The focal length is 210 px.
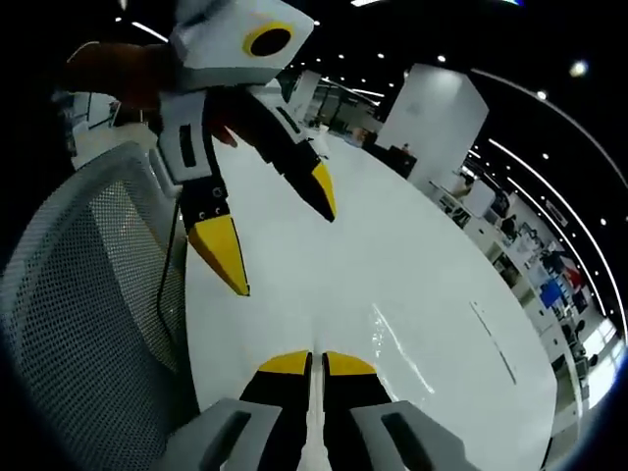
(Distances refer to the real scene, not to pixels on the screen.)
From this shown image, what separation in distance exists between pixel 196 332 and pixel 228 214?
0.15 metres

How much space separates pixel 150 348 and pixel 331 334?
0.20m

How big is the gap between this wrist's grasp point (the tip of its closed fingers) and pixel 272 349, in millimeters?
101

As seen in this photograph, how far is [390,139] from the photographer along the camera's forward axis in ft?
8.27

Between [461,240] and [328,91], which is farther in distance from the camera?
[328,91]

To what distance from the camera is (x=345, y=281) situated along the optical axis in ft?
1.03

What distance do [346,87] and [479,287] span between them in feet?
19.11

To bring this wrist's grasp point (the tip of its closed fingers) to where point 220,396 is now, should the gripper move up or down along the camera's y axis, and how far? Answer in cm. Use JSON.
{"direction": "down", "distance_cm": 7.8}

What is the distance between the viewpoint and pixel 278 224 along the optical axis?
0.36 m

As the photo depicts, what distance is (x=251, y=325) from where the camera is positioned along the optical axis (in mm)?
207

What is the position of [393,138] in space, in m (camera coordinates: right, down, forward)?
(1.104, -1.556, 2.468)

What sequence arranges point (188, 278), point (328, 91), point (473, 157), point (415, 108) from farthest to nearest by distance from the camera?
point (328, 91) > point (473, 157) > point (415, 108) > point (188, 278)

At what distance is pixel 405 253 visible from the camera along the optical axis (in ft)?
1.51

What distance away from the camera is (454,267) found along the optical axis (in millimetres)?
527

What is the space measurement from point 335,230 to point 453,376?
35.8cm

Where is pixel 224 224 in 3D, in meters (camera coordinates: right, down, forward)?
(-0.047, -0.013, 0.099)

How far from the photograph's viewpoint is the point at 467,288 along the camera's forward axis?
1.521ft

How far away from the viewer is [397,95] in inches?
88.95

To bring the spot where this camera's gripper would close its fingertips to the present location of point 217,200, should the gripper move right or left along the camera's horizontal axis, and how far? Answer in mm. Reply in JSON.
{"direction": "left", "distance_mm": 63}

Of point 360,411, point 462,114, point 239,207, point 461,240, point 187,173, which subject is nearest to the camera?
point 360,411

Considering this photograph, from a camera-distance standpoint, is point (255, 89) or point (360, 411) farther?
point (255, 89)

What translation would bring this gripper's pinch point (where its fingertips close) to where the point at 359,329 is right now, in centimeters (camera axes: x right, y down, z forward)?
(4.7, 5.1, 12.7)

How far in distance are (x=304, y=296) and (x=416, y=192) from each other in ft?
3.65

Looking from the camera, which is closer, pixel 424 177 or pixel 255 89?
pixel 255 89

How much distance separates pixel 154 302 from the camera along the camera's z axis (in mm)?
165

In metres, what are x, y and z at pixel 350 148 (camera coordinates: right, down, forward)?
(0.260, -0.744, 1.389)

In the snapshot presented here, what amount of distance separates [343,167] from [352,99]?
5.12m
